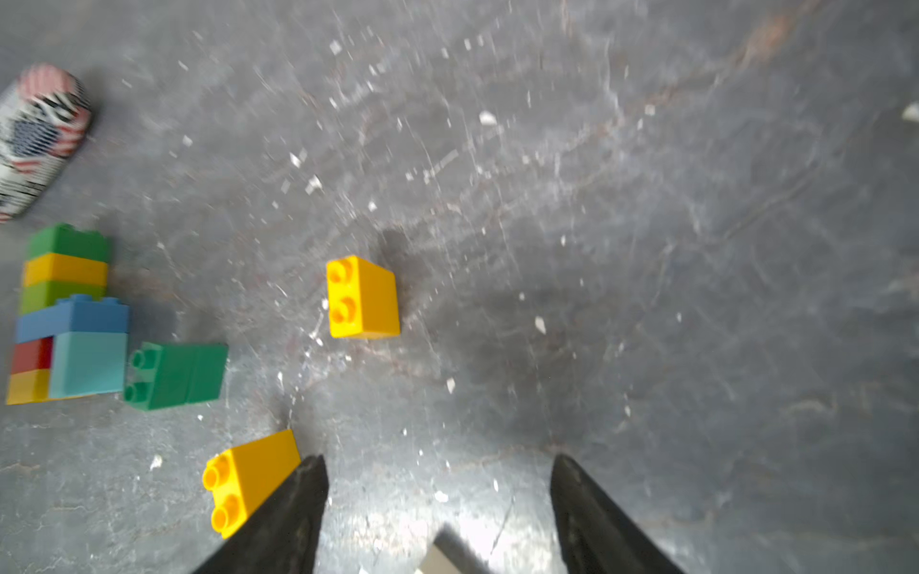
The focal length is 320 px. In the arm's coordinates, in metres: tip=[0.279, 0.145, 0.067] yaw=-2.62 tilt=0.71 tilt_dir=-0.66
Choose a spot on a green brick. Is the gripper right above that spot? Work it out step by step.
Green brick: at (62, 237)
Going straight down, the gripper lands at: (484, 428)
Error right in the picture ≈ -0.302 m
Error up in the picture ≈ 0.108 m
Picture right, in the arm's axes = (cos(yaw), sin(yaw)) = (cos(-2.62), sin(-2.62)) = (-0.867, -0.498)
Picture up, in the arm's axes = (-sin(yaw), cos(yaw)) = (0.498, -0.867)
Move = error right × picture right + error up × picture up = -0.302 × (-0.867, -0.498) + 0.108 × (0.498, -0.867) = (0.316, 0.057) m
New position = tip + move = (0.279, 0.145) + (0.316, 0.057) = (0.595, 0.202) m
Length of the move = √(0.316² + 0.057²) = 0.321 m
Lined up (within 0.02 m)? 0.321 ≥ 0.02, so no
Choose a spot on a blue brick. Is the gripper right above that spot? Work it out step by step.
Blue brick: at (91, 355)
Going straight down, the gripper lands at: (484, 428)
Error right in the picture ≈ -0.259 m
Error up in the picture ≈ 0.030 m
Picture right, in the arm's axes = (cos(yaw), sin(yaw)) = (cos(-2.62), sin(-2.62)) = (-0.867, -0.498)
Picture up, in the arm's axes = (-sin(yaw), cos(yaw)) = (0.498, -0.867)
Move = error right × picture right + error up × picture up = -0.259 × (-0.867, -0.498) + 0.030 × (0.498, -0.867) = (0.239, 0.103) m
New position = tip + move = (0.279, 0.145) + (0.239, 0.103) = (0.518, 0.248) m
Length of the move = √(0.239² + 0.103²) = 0.260 m
Lined up (within 0.02 m)? 0.260 ≥ 0.02, so no
